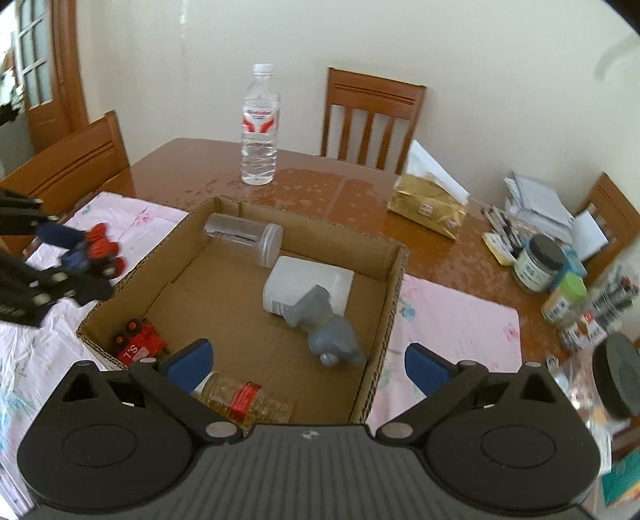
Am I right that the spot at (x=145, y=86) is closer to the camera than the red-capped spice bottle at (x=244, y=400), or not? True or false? false
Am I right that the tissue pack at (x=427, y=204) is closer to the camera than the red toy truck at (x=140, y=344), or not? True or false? false
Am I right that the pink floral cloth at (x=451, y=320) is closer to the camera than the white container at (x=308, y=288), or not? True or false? false
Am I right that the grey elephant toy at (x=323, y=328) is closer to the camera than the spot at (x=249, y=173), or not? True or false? true
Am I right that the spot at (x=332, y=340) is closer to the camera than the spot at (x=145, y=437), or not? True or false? false
